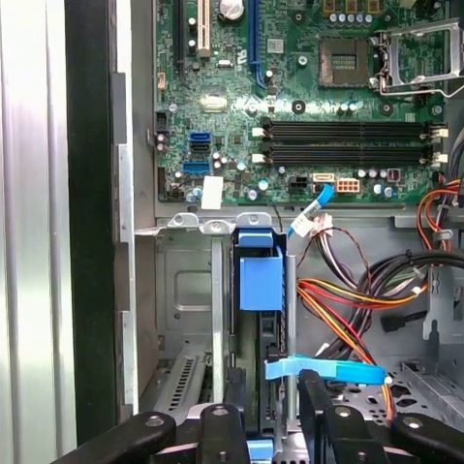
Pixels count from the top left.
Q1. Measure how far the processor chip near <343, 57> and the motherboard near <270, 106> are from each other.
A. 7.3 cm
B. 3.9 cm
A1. A

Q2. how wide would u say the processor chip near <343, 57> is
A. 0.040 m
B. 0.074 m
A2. A

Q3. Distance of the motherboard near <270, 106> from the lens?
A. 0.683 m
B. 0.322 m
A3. B

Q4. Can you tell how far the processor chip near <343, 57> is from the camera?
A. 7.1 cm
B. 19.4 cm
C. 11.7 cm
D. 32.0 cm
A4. D

